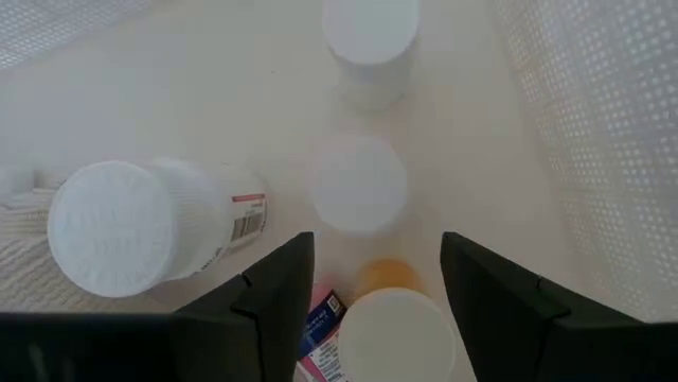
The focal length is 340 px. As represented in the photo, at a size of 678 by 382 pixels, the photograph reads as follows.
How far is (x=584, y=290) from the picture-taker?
191 mm

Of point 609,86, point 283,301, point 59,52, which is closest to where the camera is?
point 283,301

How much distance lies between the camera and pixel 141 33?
20.1 centimetres

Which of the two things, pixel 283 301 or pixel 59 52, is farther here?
pixel 59 52

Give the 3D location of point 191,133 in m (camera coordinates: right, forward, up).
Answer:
(-0.087, 0.197, 0.035)

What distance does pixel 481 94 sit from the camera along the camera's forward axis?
0.19 metres

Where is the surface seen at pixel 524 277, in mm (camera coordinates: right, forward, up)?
(40, 75, -18)

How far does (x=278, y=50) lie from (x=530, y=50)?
0.14 m

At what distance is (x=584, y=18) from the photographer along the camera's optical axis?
0.513 feet

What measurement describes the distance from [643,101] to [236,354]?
171 millimetres

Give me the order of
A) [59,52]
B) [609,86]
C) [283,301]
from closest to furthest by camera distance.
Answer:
1. [283,301]
2. [609,86]
3. [59,52]

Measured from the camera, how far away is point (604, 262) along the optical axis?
0.624 feet

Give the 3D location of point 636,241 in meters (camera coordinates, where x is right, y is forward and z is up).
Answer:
(0.141, 0.163, -0.022)

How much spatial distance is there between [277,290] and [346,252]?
5.12 inches

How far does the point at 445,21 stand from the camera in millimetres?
187

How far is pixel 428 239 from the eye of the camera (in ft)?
0.64

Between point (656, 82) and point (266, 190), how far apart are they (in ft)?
0.60

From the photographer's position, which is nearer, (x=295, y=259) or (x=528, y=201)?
(x=295, y=259)

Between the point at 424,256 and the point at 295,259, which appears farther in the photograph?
the point at 424,256

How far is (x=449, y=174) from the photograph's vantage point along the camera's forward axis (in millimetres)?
194

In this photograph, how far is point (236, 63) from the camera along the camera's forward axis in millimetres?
195

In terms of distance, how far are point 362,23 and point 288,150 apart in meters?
0.09
